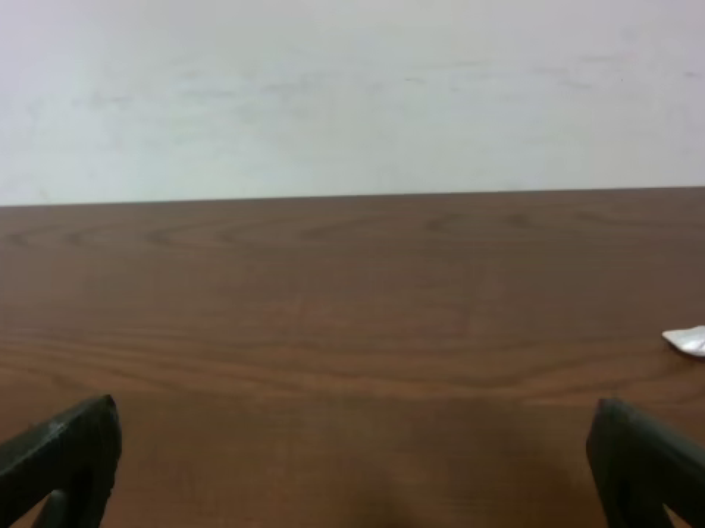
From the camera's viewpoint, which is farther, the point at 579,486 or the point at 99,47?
the point at 99,47

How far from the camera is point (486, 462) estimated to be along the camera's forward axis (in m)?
0.266

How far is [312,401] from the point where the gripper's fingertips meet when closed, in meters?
0.232

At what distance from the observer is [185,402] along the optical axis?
0.328m

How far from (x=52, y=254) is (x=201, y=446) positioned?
37.4 centimetres

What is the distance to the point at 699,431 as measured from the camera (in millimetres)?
270

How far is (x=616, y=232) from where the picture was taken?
46.4 centimetres

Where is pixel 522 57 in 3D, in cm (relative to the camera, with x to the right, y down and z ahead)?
(18.1, -22.0, 50.6)

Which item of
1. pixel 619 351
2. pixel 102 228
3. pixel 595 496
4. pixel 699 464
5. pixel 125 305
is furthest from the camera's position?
pixel 102 228

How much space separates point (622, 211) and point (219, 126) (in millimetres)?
472

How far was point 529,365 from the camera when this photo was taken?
1.067 feet

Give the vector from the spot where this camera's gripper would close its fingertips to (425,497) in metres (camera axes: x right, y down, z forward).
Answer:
(0.039, 0.090, 0.157)

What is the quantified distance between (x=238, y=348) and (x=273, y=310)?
50mm

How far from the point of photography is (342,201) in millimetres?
590

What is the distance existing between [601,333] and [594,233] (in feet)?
0.508

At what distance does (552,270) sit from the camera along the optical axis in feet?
1.372

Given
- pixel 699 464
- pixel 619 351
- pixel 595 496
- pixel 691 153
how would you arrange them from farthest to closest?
1. pixel 691 153
2. pixel 619 351
3. pixel 595 496
4. pixel 699 464

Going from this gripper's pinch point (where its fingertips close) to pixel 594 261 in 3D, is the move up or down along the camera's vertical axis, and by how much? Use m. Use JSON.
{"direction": "up", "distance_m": 0.036}

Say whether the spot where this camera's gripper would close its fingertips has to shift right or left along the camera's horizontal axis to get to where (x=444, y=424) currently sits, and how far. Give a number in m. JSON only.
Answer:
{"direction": "right", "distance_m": 0.056}

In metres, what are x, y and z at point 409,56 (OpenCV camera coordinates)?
(0.062, -0.228, 0.520)

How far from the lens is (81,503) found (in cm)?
8.3

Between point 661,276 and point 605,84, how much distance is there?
0.231 meters

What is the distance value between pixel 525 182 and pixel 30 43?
62.3cm

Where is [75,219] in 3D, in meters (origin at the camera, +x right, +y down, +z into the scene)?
(-0.365, -0.059, 0.625)

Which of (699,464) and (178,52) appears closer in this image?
(699,464)

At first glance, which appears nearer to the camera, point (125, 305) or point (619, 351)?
point (619, 351)

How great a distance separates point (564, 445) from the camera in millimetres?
270
